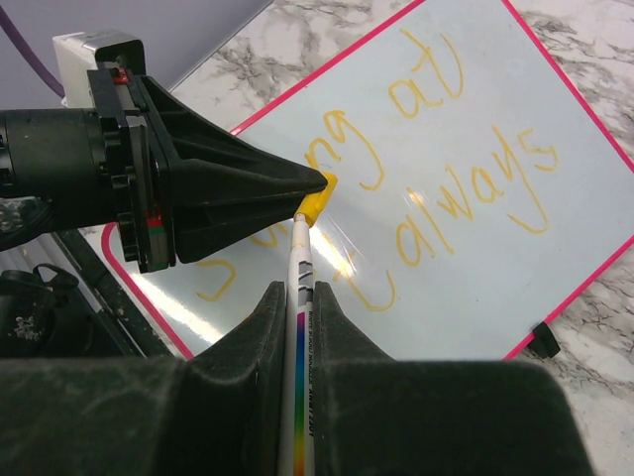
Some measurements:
The marker at (x=300, y=337) — depth? Round it. -> Roughly 12 cm.
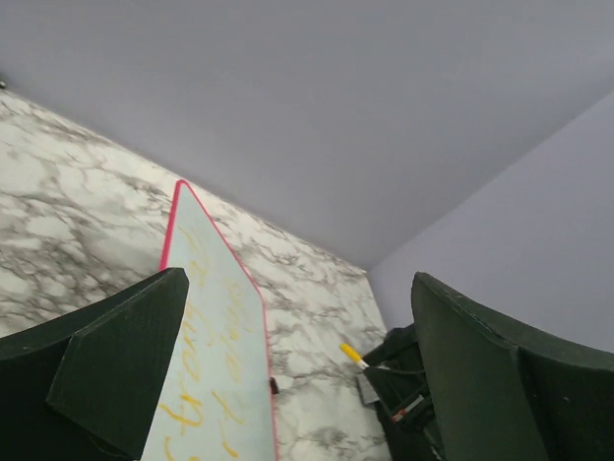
The whiteboard at (x=214, y=338) — depth? Round it. -> Roughly 46 cm.
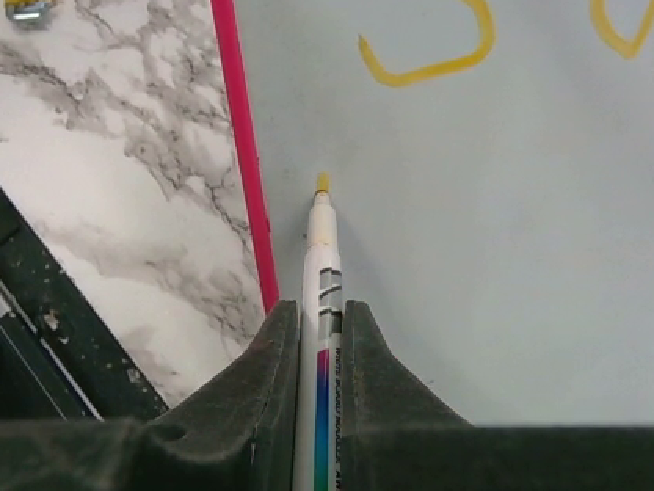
The spot at pixel (x=519, y=35) — depth? Round it. -> Roughly 16 cm.
